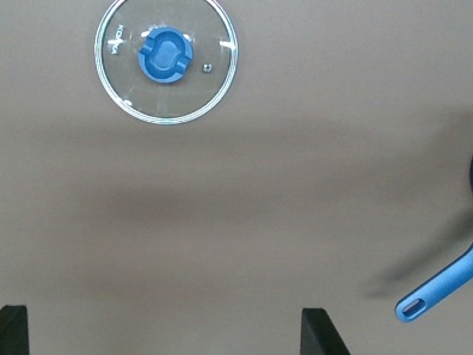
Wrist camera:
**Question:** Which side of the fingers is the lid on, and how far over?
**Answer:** 2.3 centimeters left

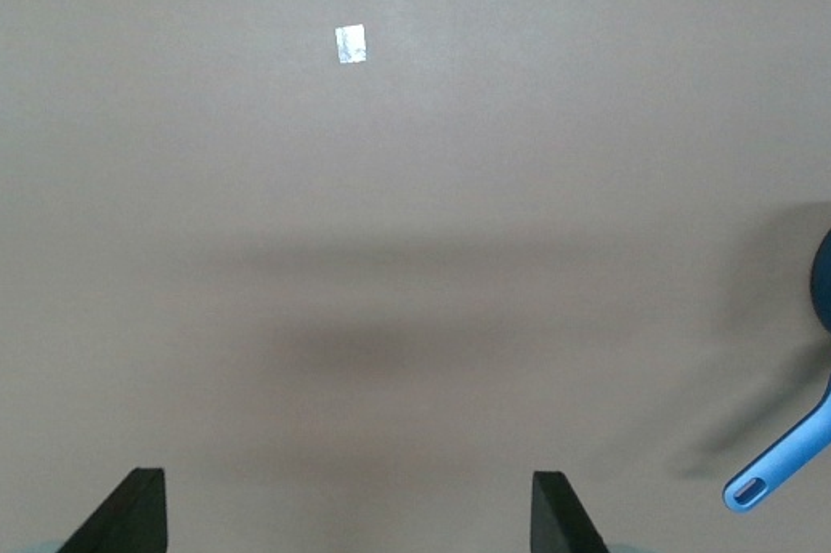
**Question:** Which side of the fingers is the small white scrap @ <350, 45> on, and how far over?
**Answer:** 2.5 centimeters left

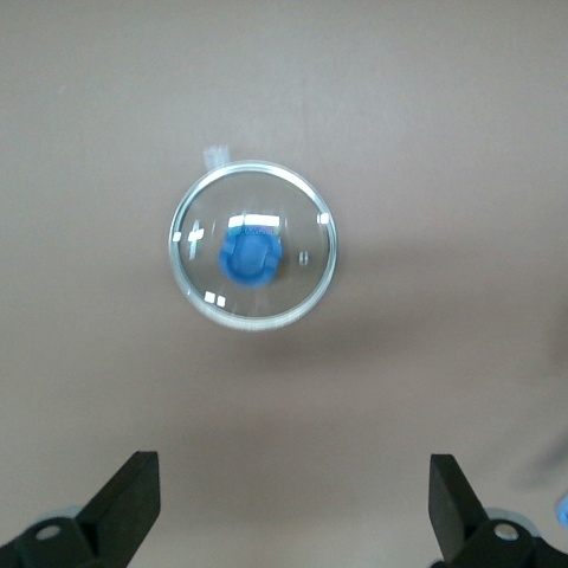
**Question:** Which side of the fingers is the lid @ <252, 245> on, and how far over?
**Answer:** 5.9 centimeters left

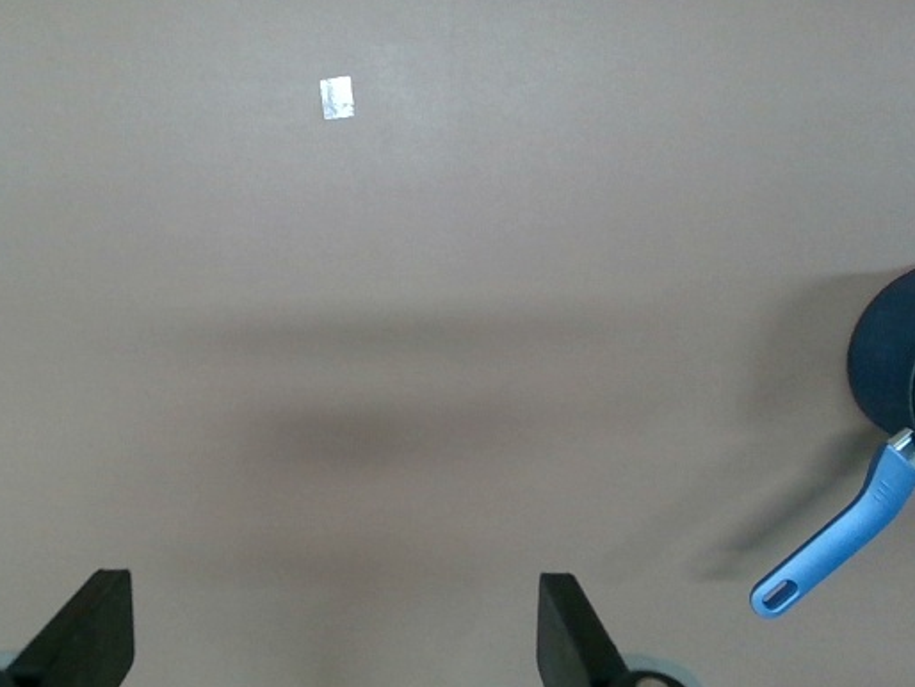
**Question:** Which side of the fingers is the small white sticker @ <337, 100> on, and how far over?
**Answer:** 2.5 centimeters left

